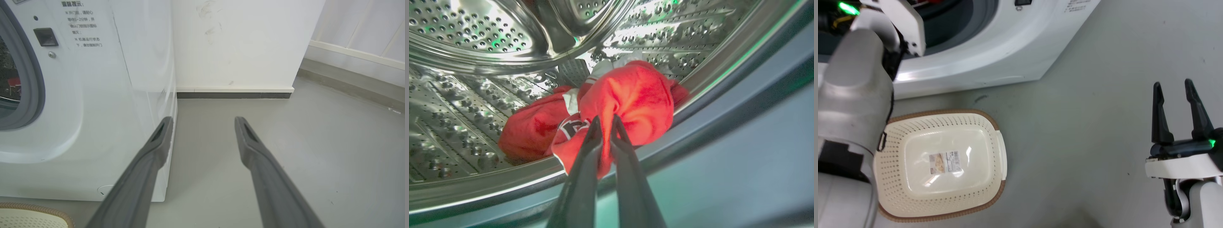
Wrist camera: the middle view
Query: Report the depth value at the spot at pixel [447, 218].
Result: 10.9 cm
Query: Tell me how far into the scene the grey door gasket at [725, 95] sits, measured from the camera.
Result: 12.4 cm
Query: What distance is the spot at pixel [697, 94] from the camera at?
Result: 13.2 cm
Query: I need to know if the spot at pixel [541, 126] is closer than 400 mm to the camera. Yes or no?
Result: yes
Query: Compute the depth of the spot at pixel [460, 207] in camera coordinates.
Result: 11.7 cm
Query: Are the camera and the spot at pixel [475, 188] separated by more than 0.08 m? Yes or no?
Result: yes
